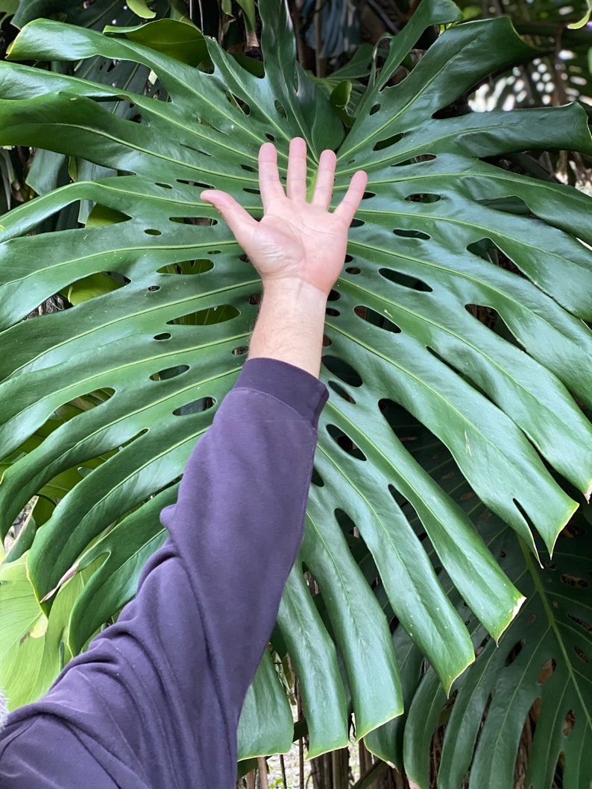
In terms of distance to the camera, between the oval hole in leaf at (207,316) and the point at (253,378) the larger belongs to the oval hole in leaf at (207,316).
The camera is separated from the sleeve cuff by 3.9ft.
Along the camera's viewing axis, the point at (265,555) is 3.8ft out.
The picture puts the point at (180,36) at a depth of 4.9ft.
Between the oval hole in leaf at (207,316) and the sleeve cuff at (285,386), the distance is 1.7ft.
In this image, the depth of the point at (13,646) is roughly 5.5ft.
